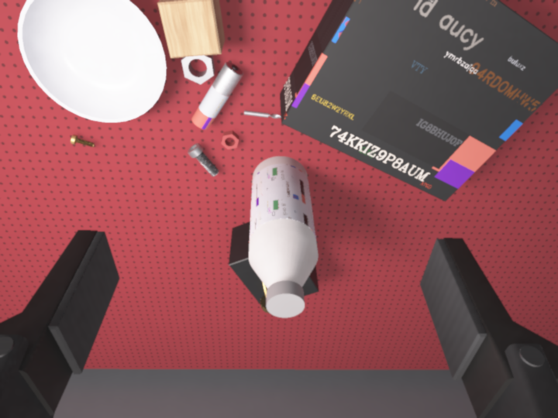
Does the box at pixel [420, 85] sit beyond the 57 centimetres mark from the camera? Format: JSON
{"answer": false}
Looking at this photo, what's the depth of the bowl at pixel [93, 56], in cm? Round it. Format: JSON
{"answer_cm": 36}
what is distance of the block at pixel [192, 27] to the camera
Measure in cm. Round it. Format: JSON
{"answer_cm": 31}
